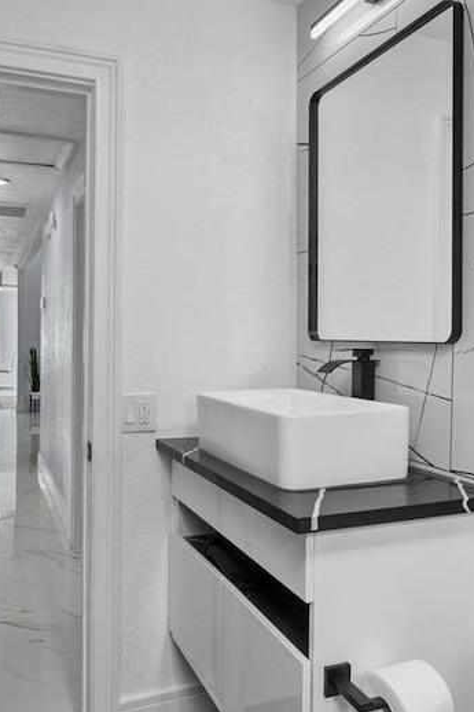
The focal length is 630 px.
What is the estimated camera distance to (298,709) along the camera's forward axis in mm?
1256

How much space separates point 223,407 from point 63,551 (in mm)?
2349

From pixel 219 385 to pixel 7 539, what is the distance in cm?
234

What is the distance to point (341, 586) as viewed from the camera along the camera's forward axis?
125 cm

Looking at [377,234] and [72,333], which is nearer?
[377,234]

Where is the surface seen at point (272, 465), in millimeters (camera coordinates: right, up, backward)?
(73, -234, -1390)

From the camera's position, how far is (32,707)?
209 cm

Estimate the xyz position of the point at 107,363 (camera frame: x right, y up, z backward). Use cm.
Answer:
(-39, -2, -184)

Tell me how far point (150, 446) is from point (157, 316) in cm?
40

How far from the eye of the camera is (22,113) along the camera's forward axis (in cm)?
293

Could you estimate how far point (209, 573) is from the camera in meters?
1.68

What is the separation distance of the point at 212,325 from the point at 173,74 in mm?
790

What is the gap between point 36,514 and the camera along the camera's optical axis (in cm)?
424

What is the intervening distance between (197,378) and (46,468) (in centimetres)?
395

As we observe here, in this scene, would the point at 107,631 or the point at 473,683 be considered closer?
the point at 473,683

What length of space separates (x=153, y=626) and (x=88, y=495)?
1.48 feet

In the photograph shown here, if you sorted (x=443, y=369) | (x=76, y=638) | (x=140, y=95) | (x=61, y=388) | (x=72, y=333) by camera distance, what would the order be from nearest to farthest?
(x=443, y=369)
(x=140, y=95)
(x=76, y=638)
(x=72, y=333)
(x=61, y=388)

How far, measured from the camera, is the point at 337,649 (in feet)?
4.12

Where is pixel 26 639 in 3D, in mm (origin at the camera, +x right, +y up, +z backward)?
(-851, -1135, -2524)

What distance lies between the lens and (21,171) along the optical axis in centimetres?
408

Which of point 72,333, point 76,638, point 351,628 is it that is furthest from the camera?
point 72,333

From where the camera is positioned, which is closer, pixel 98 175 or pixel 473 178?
pixel 473 178

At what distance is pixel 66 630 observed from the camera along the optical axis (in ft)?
8.66
